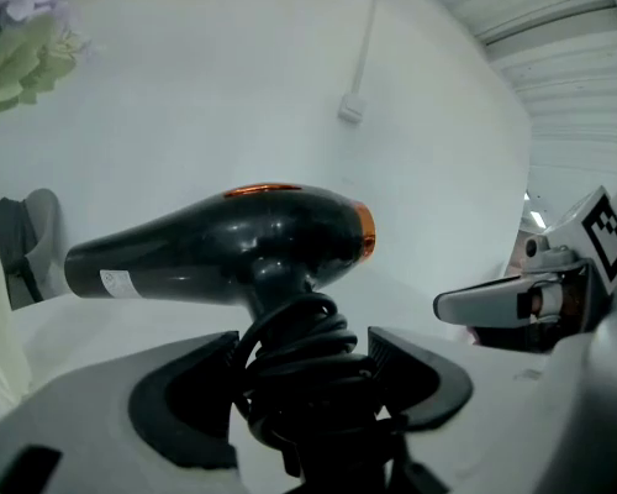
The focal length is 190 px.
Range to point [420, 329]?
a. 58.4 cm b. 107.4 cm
b.
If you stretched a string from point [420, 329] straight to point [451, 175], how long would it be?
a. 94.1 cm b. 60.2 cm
a.
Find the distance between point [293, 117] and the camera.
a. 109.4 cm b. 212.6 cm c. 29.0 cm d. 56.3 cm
d.
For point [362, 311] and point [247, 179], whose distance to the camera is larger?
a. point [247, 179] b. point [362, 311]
b.
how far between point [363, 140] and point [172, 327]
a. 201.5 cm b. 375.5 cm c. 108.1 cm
c.
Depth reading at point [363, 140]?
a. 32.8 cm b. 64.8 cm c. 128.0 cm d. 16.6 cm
b.
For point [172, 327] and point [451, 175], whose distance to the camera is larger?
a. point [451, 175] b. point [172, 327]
a.
